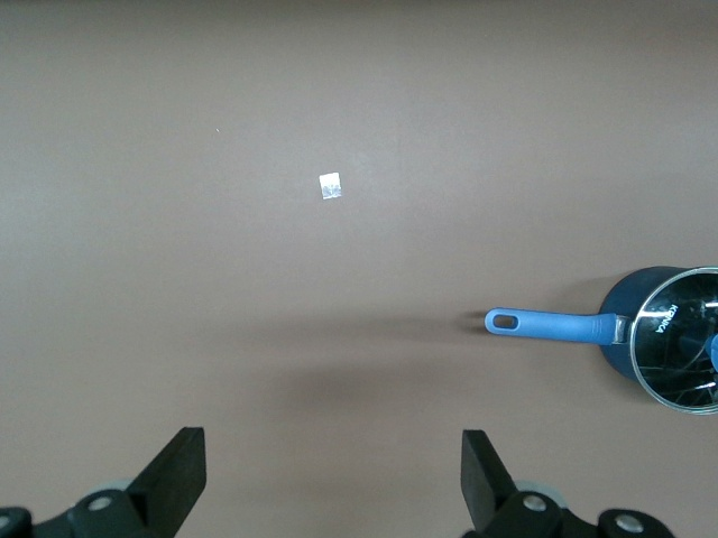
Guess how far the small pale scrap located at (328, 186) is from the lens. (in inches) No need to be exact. 22
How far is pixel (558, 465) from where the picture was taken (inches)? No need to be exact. 23
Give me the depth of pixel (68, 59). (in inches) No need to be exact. 21
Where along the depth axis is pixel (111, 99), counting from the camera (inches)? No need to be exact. 21
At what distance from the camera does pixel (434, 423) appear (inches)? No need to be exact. 23
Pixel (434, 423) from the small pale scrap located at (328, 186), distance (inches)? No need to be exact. 14
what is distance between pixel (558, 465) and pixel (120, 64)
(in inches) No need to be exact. 31
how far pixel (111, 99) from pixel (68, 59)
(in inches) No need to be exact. 3
